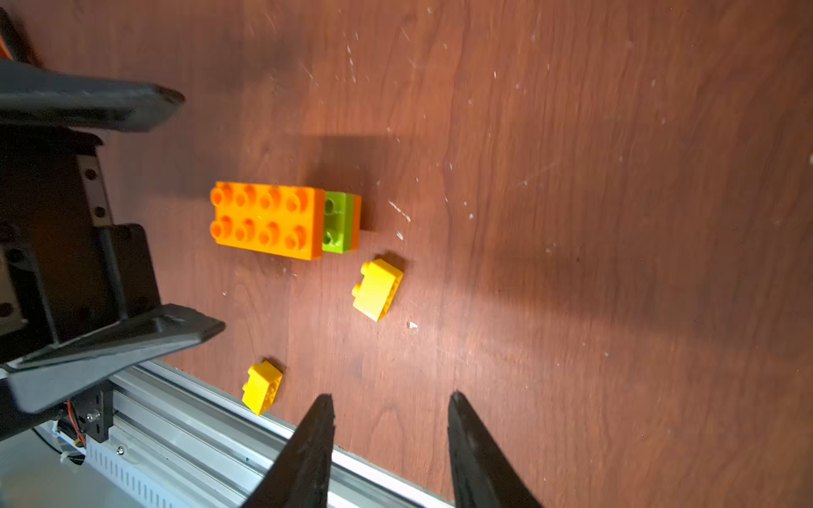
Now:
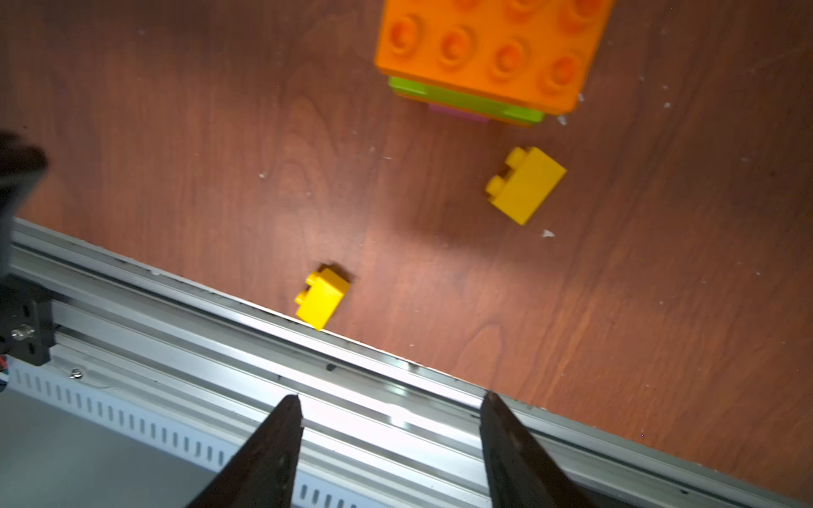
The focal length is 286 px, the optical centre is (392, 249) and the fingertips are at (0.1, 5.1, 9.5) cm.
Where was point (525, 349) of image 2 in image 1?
[422, 434]
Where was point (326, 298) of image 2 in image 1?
[258, 386]
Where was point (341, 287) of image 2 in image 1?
[268, 376]
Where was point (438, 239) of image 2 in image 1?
[336, 335]
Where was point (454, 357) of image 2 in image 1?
[367, 442]
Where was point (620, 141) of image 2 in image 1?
[446, 246]
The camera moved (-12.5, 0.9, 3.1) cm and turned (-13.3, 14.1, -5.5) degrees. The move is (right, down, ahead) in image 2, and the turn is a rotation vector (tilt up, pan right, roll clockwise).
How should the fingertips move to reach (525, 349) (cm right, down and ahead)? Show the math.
Match in image 1: (422, 434)
Lens distortion: small
Without the rotation = (422, 434) rotated by (13.3, -14.1, 5.5) degrees = (338, 351)
Shift in x = 338 - 525 = -187 px
Pixels from centre = 338 - 392 = -54 px
Depth = (focal length * move right - pixels from centre * move ahead) / shift = (286 * (-12.5) - (-54) * 3.1) / (-187) = (-3575 - (-167.4)) / (-187) = -3407.6 / (-187) = 18.2 cm
Right of the camera ~ 8.5 cm
Down from the camera ~ 6.0 cm
From the fingertips = (right, down, depth) - fingertips = (8.5, 6.0, 18.2) - (0.1, 5.1, 9.5) = (8.4, 0.9, 8.7) cm
If I closed now, would that point be between the fingertips? no
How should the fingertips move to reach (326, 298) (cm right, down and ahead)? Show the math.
Match in image 1: (258, 386)
Lens distortion: small
Without the rotation = (258, 386) rotated by (13.3, -14.1, 5.5) degrees = (164, 309)
Shift in x = 164 - 326 = -162 px
Pixels from centre = 164 - 392 = -228 px
Depth = (focal length * move right - pixels from centre * move ahead) / shift = (286 * (-12.5) - (-228) * 3.1) / (-162) = (-3575 - (-706.8)) / (-162) = -2868.2 / (-162) = 17.7 cm
Right of the camera ~ -4.1 cm
Down from the camera ~ 2.8 cm
From the fingertips = (right, down, depth) - fingertips = (-4.1, 2.8, 17.7) - (0.1, 5.1, 9.5) = (-4.2, -2.3, 8.2) cm
If I closed now, would that point be between the fingertips? no
